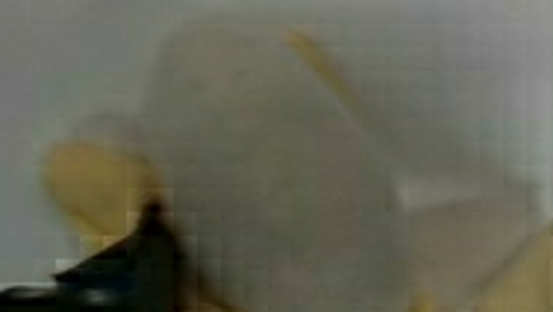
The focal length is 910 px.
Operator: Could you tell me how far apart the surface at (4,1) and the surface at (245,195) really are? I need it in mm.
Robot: 56
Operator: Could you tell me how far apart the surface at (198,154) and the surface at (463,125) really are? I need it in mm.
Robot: 49
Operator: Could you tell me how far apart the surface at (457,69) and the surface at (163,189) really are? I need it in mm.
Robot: 58
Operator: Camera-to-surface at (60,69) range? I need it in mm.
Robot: 164
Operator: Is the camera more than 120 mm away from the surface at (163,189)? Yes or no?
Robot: Yes.
